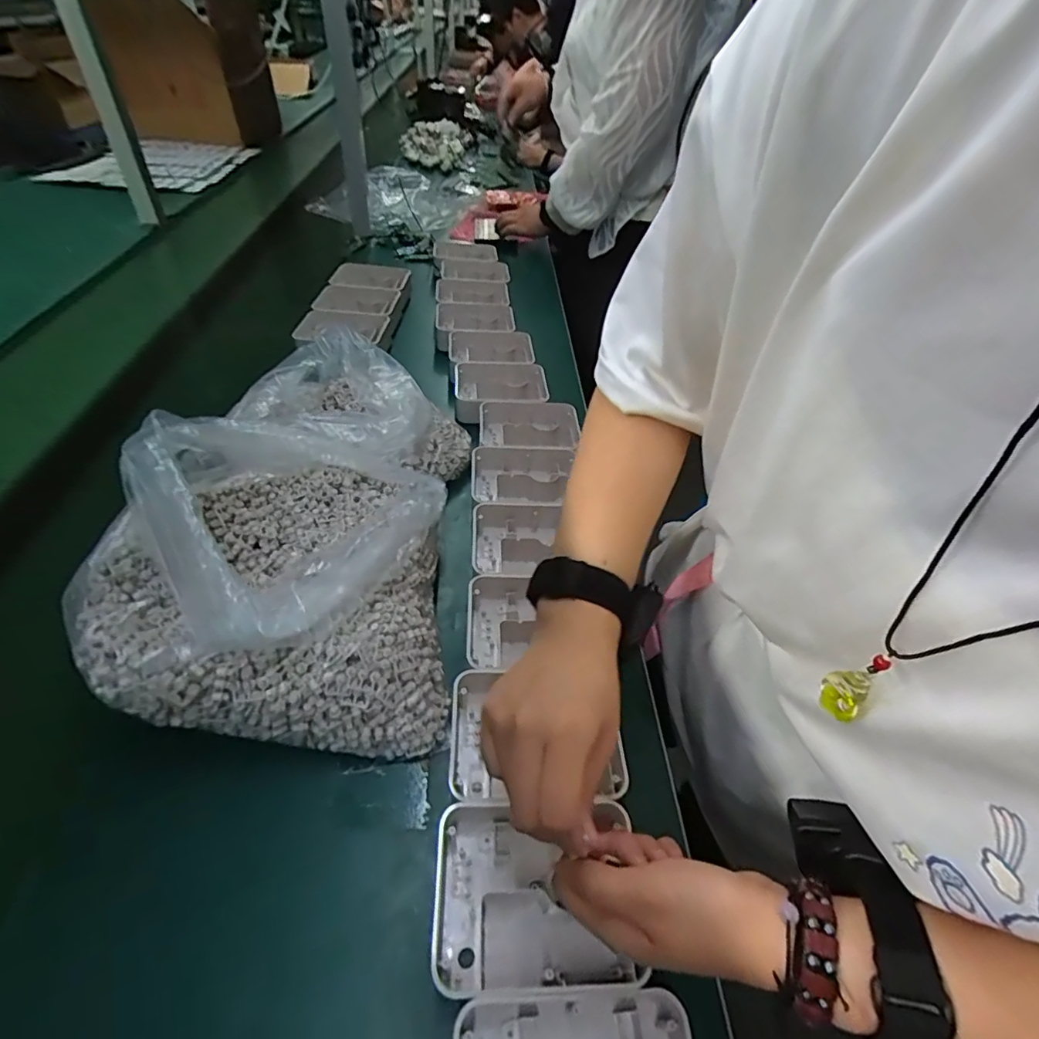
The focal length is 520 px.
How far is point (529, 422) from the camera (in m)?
0.682
